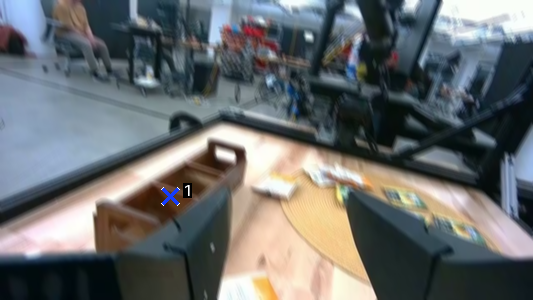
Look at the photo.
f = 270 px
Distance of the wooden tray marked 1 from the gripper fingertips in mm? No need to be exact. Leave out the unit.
296

